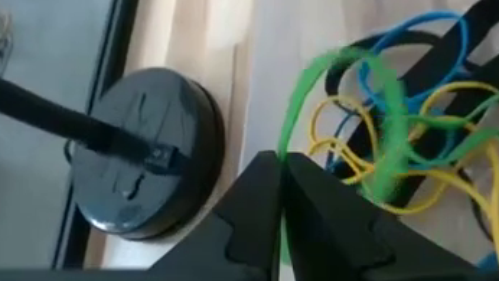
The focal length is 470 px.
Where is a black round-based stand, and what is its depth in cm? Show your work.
Pixel: (140, 196)
Opposite edges: (117, 233), (183, 76)
Span in the image = √((183 - 117)² + (233 - 76)²) = 170 px
Actual span ≈ 11.5 cm
Distance from the camera = focal length · actual span / span in the image = 470 · 11.5 / 170 = 31.8 cm
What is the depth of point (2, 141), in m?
2.308
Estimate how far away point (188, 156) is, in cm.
30.4
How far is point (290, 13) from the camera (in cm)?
33.6
